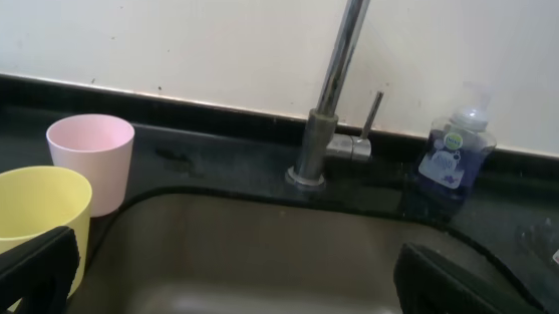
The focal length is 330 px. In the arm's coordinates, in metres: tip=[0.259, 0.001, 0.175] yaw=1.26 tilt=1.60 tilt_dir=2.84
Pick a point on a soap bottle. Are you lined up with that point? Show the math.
Soap bottle: at (457, 148)
Going straight down, the gripper lands: below the picture
Offset right in the picture ≈ 0.298 m
Offset up in the picture ≈ 0.313 m
Picture right, in the arm's axes = (cos(yaw), sin(yaw)) = (cos(1.26), sin(1.26)) = (0.306, 0.952)
Picture up, in the arm's axes = (-sin(yaw), cos(yaw)) = (-0.952, 0.306)
Move = offset right × picture right + offset up × picture up = 0.298 × (0.306, 0.952) + 0.313 × (-0.952, 0.306) = (-0.207, 0.379) m
Goal = tip + move = (0.259, 0.001) + (-0.207, 0.379) = (0.052, 0.380) m
Length of the move = √((-0.207)² + 0.379²) = 0.432 m
Lined up (within 0.02 m)? 0.432 ≥ 0.02, so no
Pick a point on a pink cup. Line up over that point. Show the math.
Pink cup: at (93, 158)
Going straight down, the gripper lands: below the picture
Offset right in the picture ≈ -0.118 m
Offset up in the picture ≈ 0.169 m
Picture right, in the arm's axes = (cos(yaw), sin(yaw)) = (cos(1.26), sin(1.26)) = (0.306, 0.952)
Picture up, in the arm's axes = (-sin(yaw), cos(yaw)) = (-0.952, 0.306)
Move = offset right × picture right + offset up × picture up = -0.118 × (0.306, 0.952) + 0.169 × (-0.952, 0.306) = (-0.197, -0.061) m
Goal = tip + move = (0.259, 0.001) + (-0.197, -0.061) = (0.062, -0.060) m
Length of the move = √((-0.197)² + (-0.061)²) = 0.206 m
Already lined up (within 0.02 m)? 0.206 ≥ 0.02, so no
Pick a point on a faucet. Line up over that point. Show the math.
Faucet: at (343, 63)
Going straight down, the gripper lands: below the picture
Offset right in the picture ≈ 0.115 m
Offset up in the picture ≈ 0.297 m
Picture right, in the arm's axes = (cos(yaw), sin(yaw)) = (cos(1.26), sin(1.26)) = (0.306, 0.952)
Picture up, in the arm's axes = (-sin(yaw), cos(yaw)) = (-0.952, 0.306)
Move = offset right × picture right + offset up × picture up = 0.115 × (0.306, 0.952) + 0.297 × (-0.952, 0.306) = (-0.248, 0.200) m
Goal = tip + move = (0.259, 0.001) + (-0.248, 0.200) = (0.011, 0.201) m
Length of the move = √((-0.248)² + 0.200²) = 0.319 m
Already lined up (within 0.02 m)? 0.319 ≥ 0.02, so no
